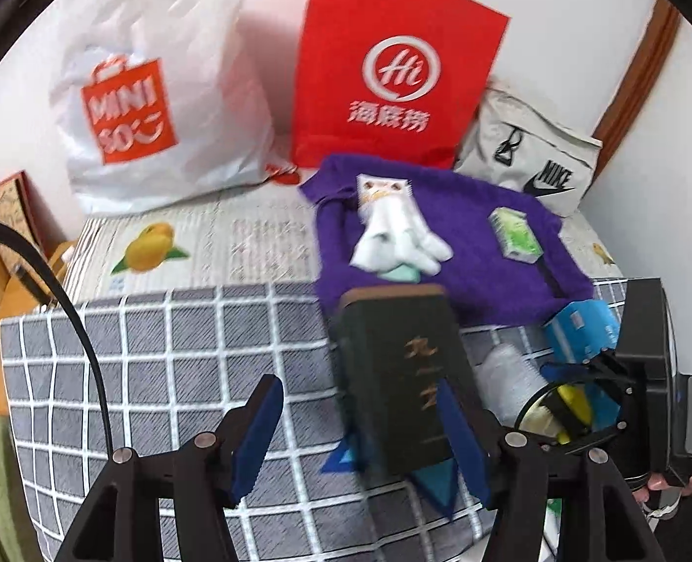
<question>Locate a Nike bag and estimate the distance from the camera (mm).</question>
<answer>column 536, row 163, 373 millimeters</answer>
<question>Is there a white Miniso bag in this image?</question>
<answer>yes</answer>
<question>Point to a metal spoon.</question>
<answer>not found</answer>
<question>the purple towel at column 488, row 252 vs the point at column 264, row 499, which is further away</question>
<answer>the purple towel at column 488, row 252</answer>
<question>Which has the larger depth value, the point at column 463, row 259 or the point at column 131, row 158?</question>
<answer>the point at column 463, row 259</answer>
